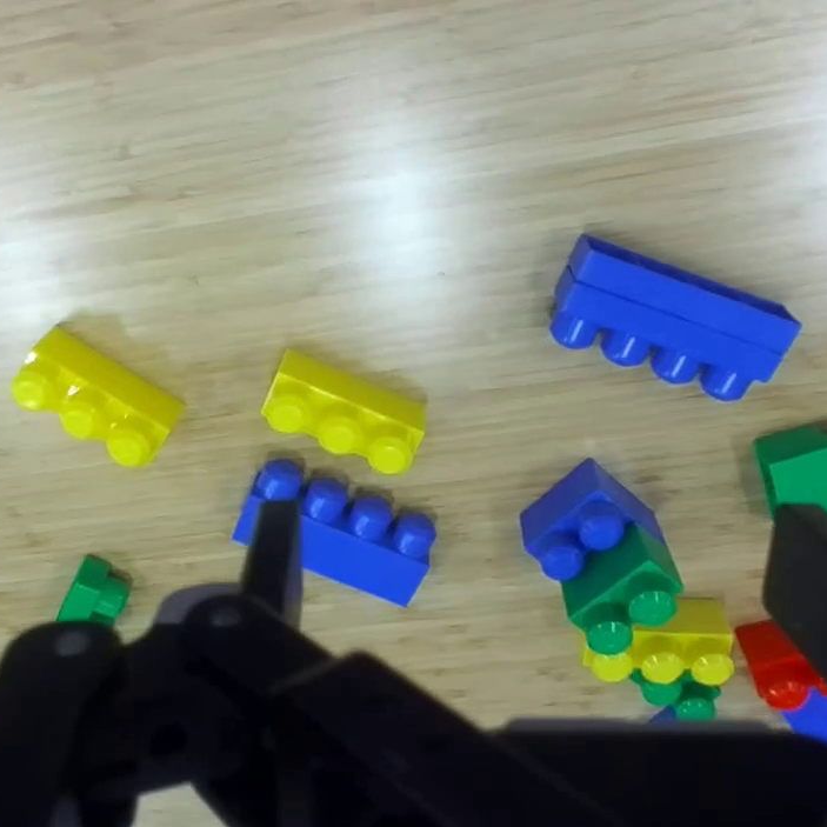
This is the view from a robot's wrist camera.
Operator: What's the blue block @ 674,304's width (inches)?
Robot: 2.4 inches
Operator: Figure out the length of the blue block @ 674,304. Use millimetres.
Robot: 136 millimetres
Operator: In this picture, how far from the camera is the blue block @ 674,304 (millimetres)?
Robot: 480 millimetres
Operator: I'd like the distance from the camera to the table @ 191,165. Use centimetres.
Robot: 49.5 centimetres
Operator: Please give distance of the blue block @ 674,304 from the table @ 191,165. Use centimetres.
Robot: 28.5 centimetres
